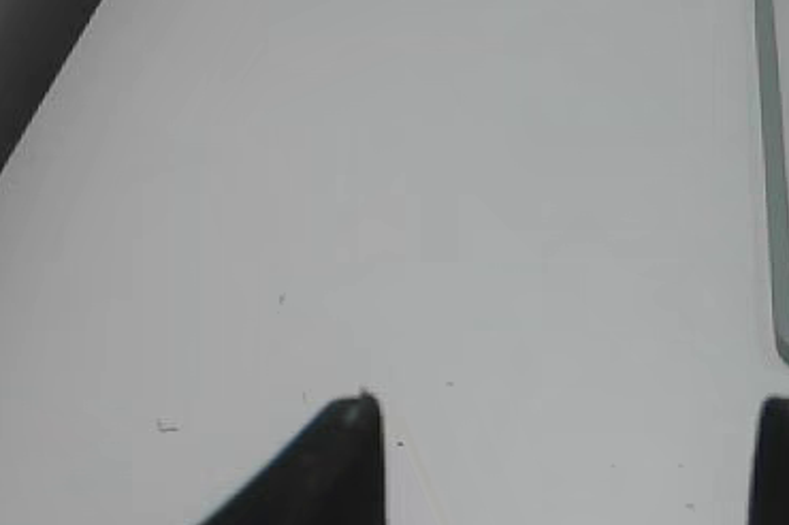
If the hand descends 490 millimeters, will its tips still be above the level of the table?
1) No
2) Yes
1
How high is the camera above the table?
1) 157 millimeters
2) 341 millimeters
2
